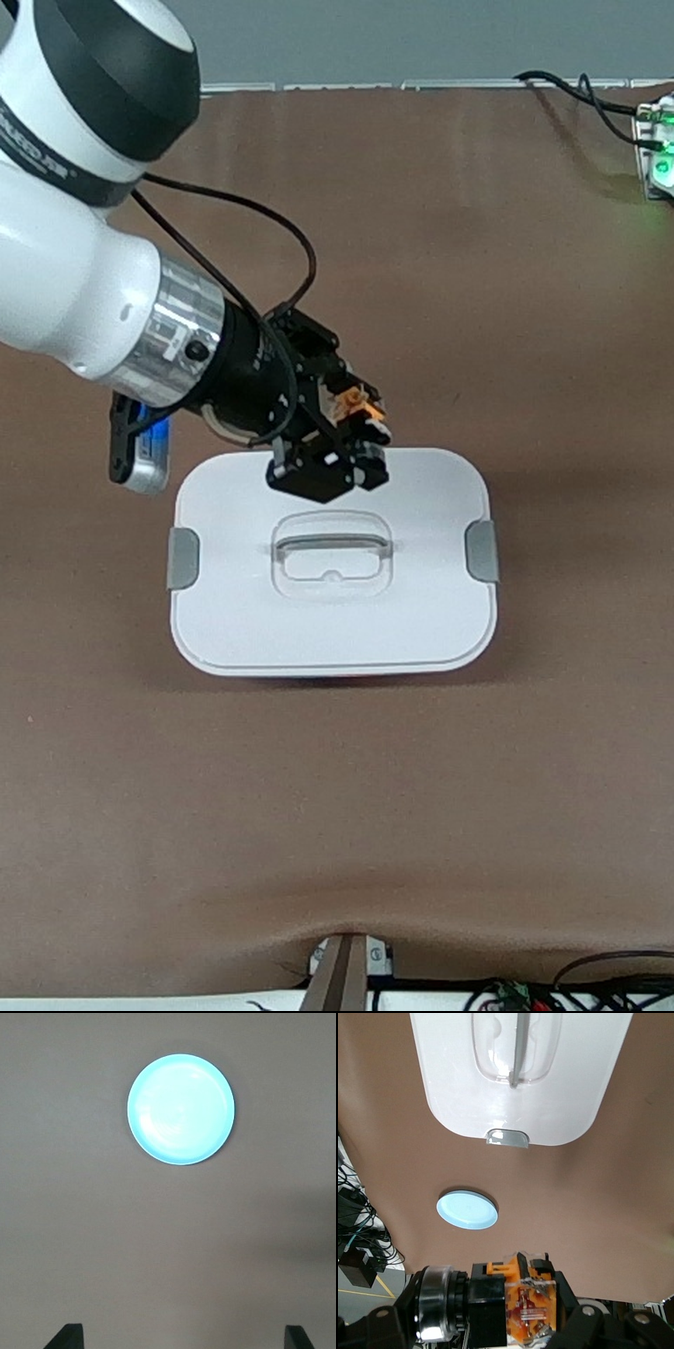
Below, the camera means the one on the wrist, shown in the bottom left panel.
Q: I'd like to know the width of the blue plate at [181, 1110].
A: 18.8 cm
